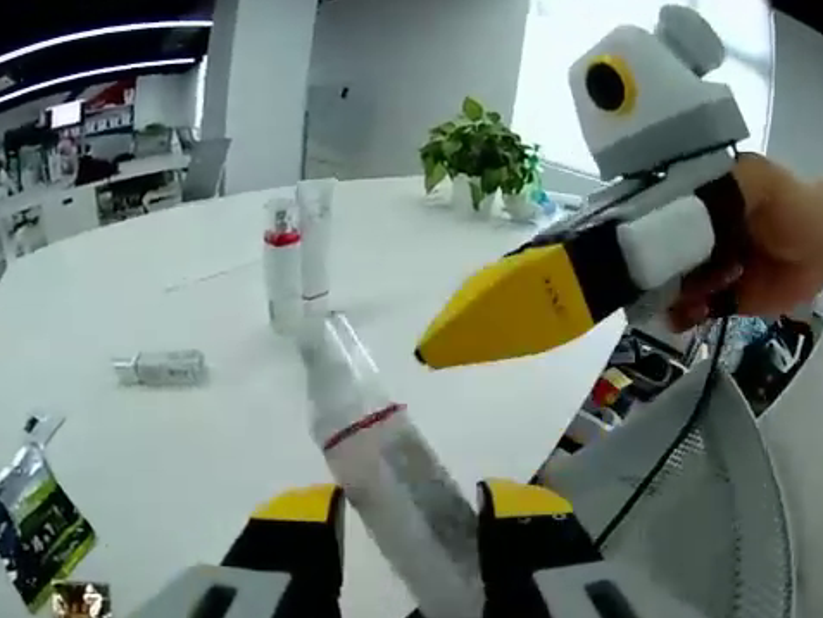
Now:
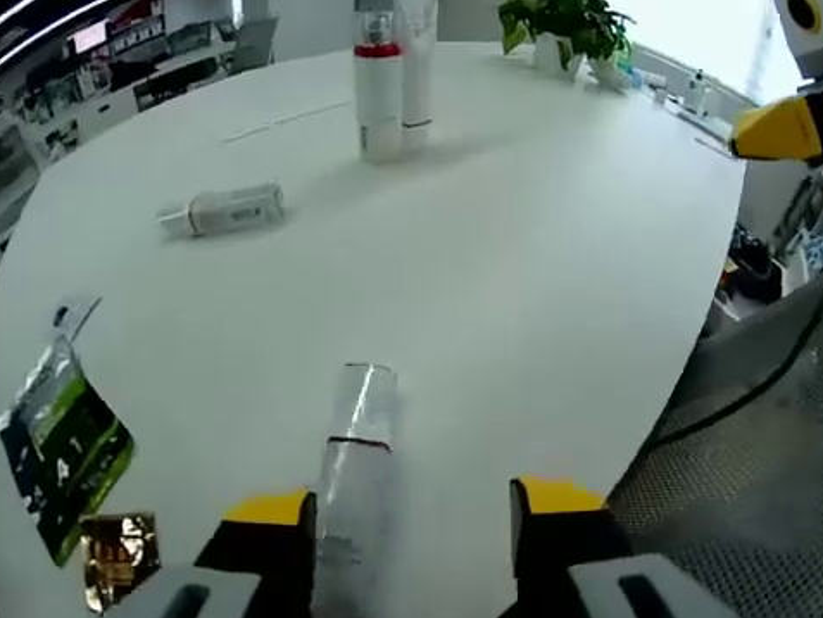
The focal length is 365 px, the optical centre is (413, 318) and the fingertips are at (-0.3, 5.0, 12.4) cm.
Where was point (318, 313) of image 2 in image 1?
[226, 460]
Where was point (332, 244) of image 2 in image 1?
[240, 405]
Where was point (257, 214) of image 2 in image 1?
[186, 375]
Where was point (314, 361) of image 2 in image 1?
[222, 494]
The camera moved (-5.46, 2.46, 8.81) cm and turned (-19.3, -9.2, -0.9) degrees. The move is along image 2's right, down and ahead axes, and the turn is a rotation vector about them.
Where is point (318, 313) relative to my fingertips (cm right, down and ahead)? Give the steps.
Match in image 1: (226, 460)
Lens distortion: too large to triangulate
Depth ≈ 22.7 cm
Right of the camera = (x - centre x) × depth / focal length = (318 - 413) × 22.7 / 365 = -5.9 cm
Down from the camera = (y - centre y) × depth / focal length = (313 - 318) × 22.7 / 365 = -0.3 cm
From the fingertips = (right, down, depth) - fingertips = (-5.9, -0.3, 22.7) - (-0.3, 5.0, 12.4) = (-5.6, -5.3, 10.3) cm
Would the fingertips close on that exact spot? no
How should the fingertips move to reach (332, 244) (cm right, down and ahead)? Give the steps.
Match in image 1: (240, 405)
Lens distortion: too large to triangulate
Depth ≈ 27.2 cm
Right of the camera ≈ -6.2 cm
Down from the camera ≈ -5.7 cm
From the fingertips = (right, down, depth) - fingertips = (-6.2, -5.7, 27.2) - (-0.3, 5.0, 12.4) = (-5.9, -10.7, 14.8) cm
Would the fingertips close on that exact spot? no
